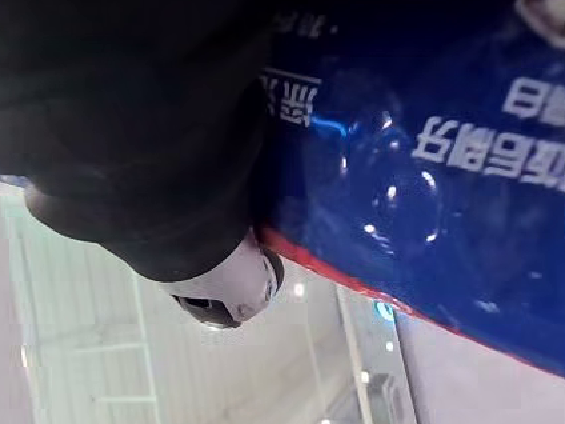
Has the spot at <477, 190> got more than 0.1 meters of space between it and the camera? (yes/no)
no
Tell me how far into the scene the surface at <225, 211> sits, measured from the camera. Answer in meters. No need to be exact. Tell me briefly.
Looks like 0.07 meters.
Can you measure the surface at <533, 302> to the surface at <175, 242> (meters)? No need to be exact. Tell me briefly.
The distance is about 0.05 meters.
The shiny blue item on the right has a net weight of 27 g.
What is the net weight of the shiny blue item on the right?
Its net weight is 27 g.
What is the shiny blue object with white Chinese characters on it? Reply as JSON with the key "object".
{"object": "printed product package"}
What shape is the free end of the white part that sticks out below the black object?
The free end of the white part is rounded.
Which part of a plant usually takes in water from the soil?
The roots
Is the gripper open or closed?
It can't be told from this view, because the jaws aren't clearly visible.
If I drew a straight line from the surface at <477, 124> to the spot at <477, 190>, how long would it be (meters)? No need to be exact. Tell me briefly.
Roughly 0.01 meters in a straight line.
